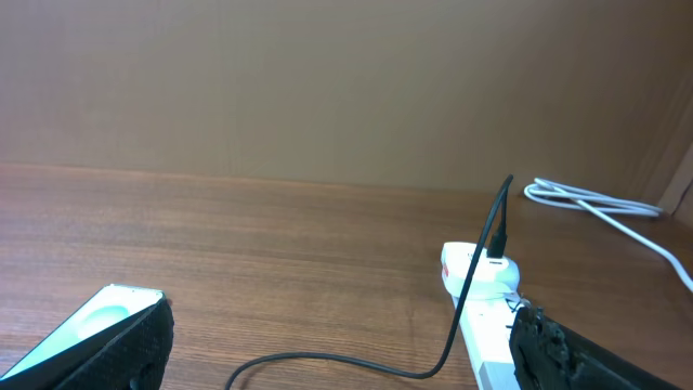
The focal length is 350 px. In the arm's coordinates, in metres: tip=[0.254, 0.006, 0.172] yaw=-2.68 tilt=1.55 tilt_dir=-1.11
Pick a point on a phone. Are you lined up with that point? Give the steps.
Phone: pixel (119, 301)
Where the gripper would land if it went straight down: below the image
Gap right in the image: about -0.209 m
Gap up in the image: about 0.189 m
Image right, in the arm's axes = (cos(yaw), sin(yaw)) = (cos(-2.68), sin(-2.68)) = (-0.895, -0.445)
Image up, in the arm's axes = (-sin(yaw), cos(yaw)) = (0.445, -0.895)
Move = gap right * image right + gap up * image up = -0.209 * (-0.895, -0.445) + 0.189 * (0.445, -0.895) = (0.271, -0.076) m
Target = tip + move = (0.254, 0.006) + (0.271, -0.076) = (0.525, -0.070) m
Length of the move = sqrt(0.271^2 + (-0.076)^2) = 0.281 m
Lined up (within 0.02 m)? 0.281 >= 0.02, so no
